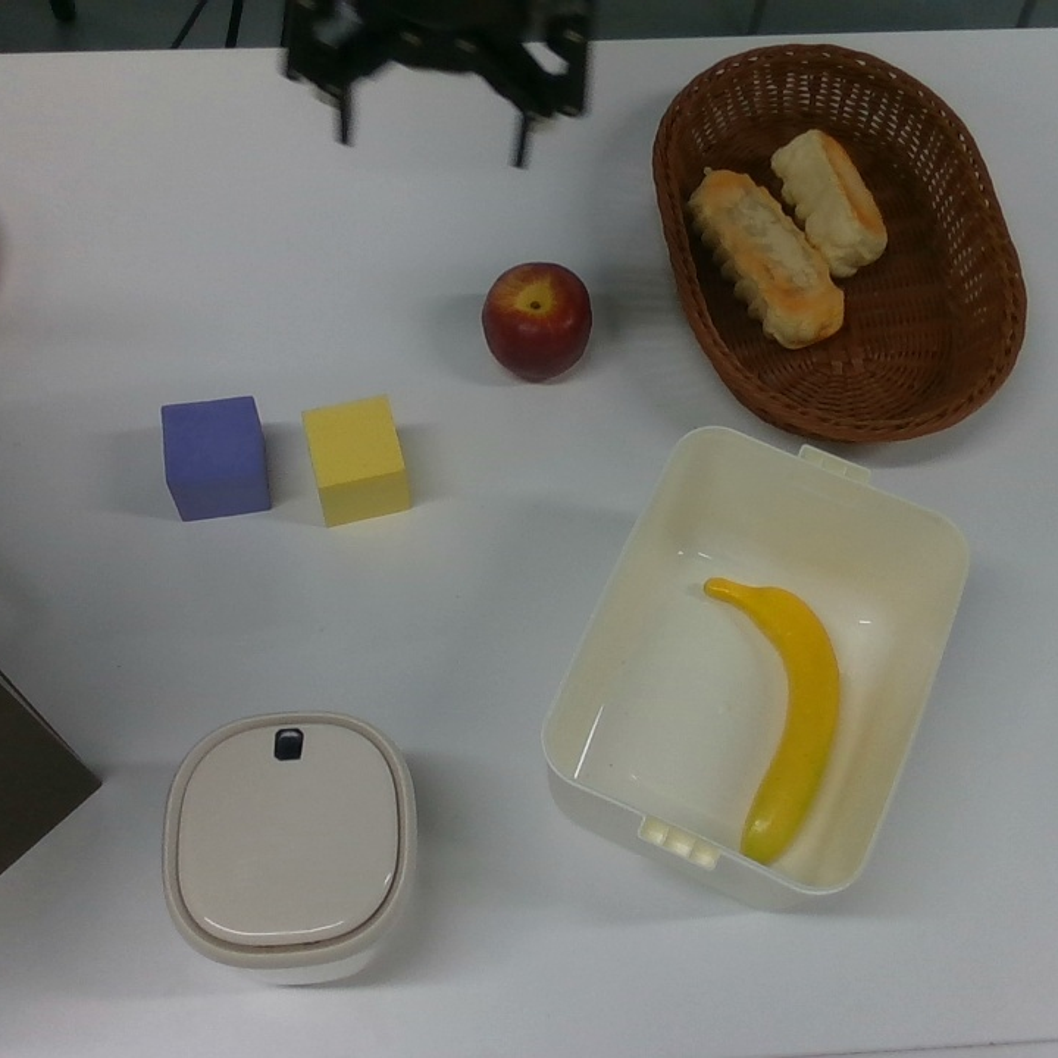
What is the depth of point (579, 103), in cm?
64.2
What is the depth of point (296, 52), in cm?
62.5
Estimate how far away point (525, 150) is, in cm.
68.2
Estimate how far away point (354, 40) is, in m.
0.632
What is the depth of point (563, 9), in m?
0.604
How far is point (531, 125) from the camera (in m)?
0.666
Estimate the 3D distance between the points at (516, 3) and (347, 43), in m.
0.098
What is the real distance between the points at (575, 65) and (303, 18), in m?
0.128
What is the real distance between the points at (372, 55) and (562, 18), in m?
0.091
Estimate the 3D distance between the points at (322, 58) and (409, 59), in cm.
4.7
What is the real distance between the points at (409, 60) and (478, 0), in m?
0.073
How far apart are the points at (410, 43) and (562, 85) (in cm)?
7.6
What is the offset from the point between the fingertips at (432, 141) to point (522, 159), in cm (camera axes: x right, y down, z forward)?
4.7, 1.2, -0.9
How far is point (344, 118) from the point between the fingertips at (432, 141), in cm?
5.1
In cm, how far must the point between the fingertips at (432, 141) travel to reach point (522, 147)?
5.1
